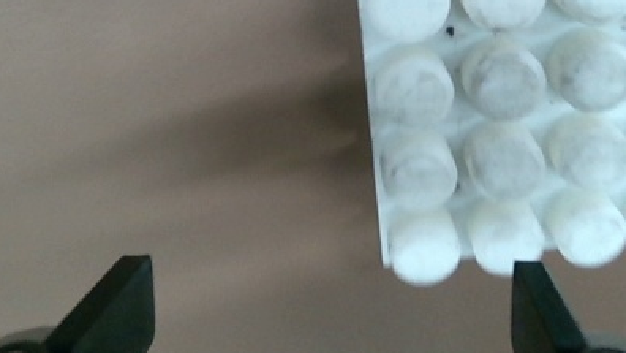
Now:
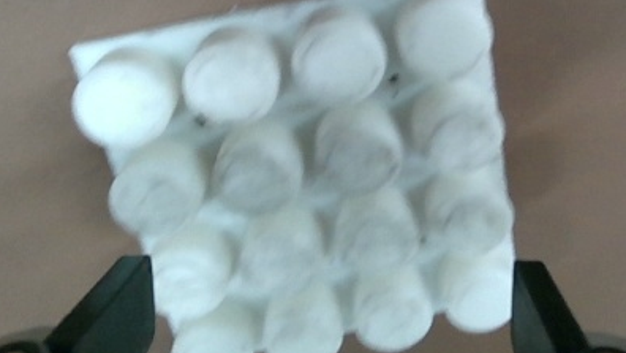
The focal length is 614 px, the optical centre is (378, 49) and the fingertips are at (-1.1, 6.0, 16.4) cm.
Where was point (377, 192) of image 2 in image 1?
[607, 110]
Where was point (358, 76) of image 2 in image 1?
out of view
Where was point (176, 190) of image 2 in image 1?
[438, 86]
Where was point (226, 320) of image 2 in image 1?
[446, 217]
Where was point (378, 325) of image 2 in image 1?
[581, 238]
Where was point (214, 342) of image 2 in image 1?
[432, 237]
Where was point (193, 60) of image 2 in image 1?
out of view
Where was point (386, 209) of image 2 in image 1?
[610, 129]
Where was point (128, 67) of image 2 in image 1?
out of view
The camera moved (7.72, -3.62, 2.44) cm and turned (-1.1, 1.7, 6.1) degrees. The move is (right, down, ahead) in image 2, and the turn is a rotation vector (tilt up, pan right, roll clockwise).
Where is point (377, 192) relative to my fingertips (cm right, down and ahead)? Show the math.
Same point in image 1: (607, 110)
Lens distortion: small
Corrected for the turn = (607, 110) rotated by (1.1, -1.7, -6.1) degrees = (591, 74)
Shift in x = 591 − 377 = 214 px
Pixels from centre = 591 − 378 = 213 px
Depth = (focal length × move right − pixels from centre × move ahead) / shift = (614 × 7.72 − 213 × 2.44) / 214 = (4740.08 − 519.72) / 214 = 4220.36 / 214 = 19.7 cm
Right of the camera = (x − centre x) × depth / focal length = (377 − 378) × 19.7 / 614 = 0.0 cm
Down from the camera = (y − centre y) × depth / focal length = (192 − 49) × 19.7 / 614 = 4.6 cm
From the fingertips = (right, down, depth) − fingertips = (0.0, 4.6, 19.7) − (-1.1, 6.0, 16.4) = (1.1, -1.4, 3.3) cm
Between the fingers? no
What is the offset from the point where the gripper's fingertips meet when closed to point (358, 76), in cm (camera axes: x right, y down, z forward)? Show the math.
Same point in image 1: out of view, so can't triangulate
Depth ≈ 17.6 cm
Right of the camera = (x − centre x) × depth / focal length = (358 − 378) × 17.6 / 614 = -0.6 cm
Down from the camera = (y − centre y) × depth / focal length = (76 − 49) × 17.6 / 614 = 0.8 cm
From the fingertips = (right, down, depth) − fingertips = (-0.6, 0.8, 17.6) − (-1.1, 6.0, 16.4) = (0.5, -5.2, 1.2) cm
Between the fingers? no
